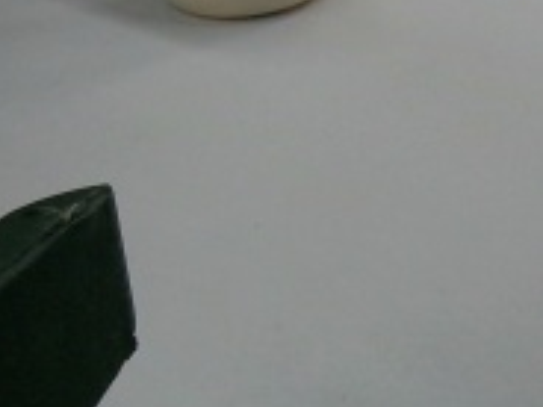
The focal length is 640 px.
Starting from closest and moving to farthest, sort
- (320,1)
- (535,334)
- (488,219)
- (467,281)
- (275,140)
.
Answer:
(535,334) < (467,281) < (488,219) < (275,140) < (320,1)

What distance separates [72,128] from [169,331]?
13.5cm

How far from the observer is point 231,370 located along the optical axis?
17.5 cm

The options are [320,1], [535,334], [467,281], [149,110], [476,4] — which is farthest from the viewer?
[320,1]

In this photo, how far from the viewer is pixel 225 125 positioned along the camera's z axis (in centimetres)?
28.1

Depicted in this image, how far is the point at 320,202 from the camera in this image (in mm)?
229

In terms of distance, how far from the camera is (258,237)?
219 millimetres

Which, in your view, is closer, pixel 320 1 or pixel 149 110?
pixel 149 110

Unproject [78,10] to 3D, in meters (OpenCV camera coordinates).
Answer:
(-0.110, -0.114, 0.410)

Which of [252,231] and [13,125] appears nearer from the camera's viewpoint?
[252,231]

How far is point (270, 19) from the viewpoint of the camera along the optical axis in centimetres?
37.1

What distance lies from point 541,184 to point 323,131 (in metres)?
0.092

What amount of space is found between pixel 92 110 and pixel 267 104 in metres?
0.077

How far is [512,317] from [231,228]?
0.098 meters

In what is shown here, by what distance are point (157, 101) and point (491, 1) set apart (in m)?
0.201

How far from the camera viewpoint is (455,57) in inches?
12.15

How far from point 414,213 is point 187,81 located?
14.7 cm

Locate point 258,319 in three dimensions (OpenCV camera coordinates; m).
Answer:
(-0.003, 0.034, 0.189)

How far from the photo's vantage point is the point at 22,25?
1.311 feet

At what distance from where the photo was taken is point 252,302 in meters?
0.195

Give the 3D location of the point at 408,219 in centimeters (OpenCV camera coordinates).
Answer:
(4.7, 0.6, 21.4)

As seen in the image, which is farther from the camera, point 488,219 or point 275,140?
point 275,140

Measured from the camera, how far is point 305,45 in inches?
13.28
